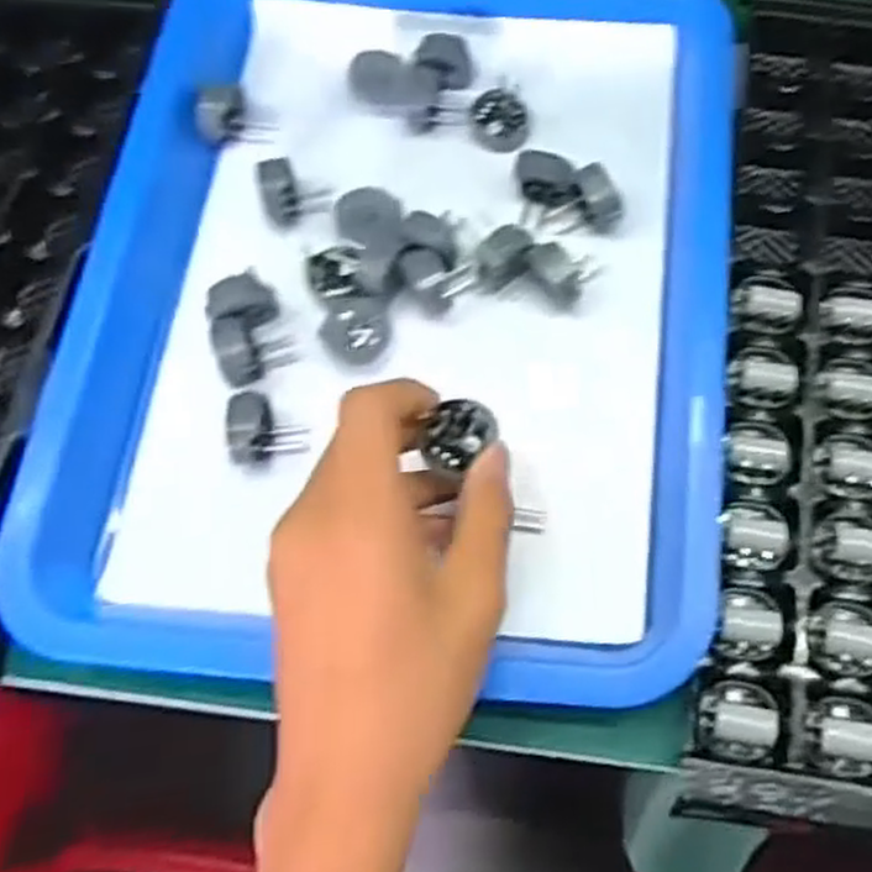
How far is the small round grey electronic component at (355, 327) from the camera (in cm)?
40.3
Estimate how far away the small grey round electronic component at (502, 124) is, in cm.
44.5
